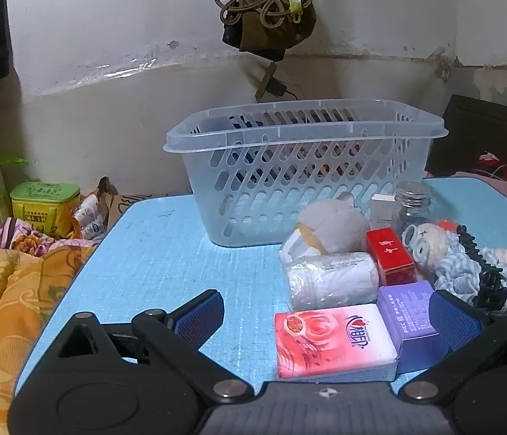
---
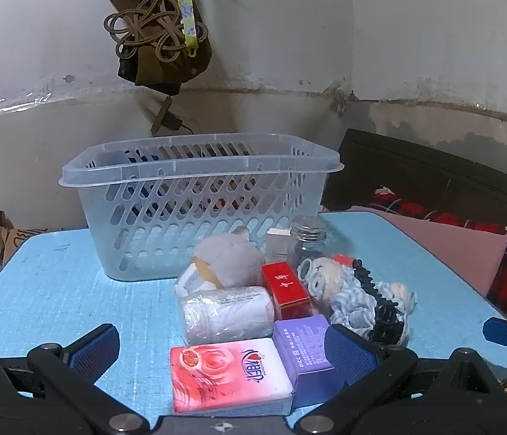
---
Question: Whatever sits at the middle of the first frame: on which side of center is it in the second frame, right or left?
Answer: left

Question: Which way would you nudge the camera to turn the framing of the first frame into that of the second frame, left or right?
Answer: right

